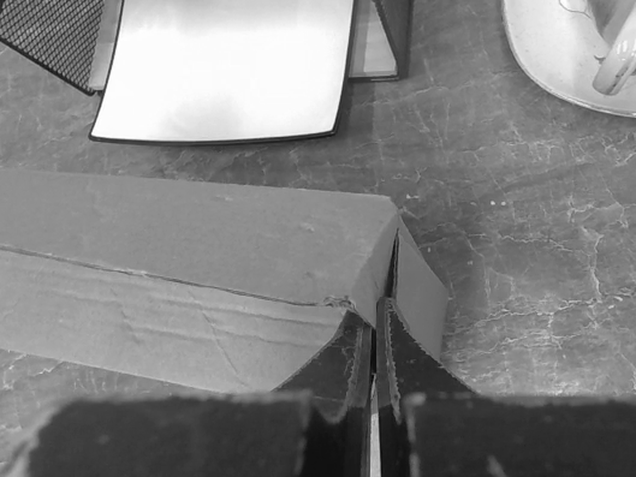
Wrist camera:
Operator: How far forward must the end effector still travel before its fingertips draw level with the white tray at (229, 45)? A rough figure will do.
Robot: Roughly 11 in ahead of the tips.
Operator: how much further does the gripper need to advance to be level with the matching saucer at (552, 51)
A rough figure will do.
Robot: 9 in or so.
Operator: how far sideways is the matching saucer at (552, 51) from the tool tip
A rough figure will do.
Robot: 5 in right, more or less.
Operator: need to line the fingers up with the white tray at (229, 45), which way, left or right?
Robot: I'd say left.
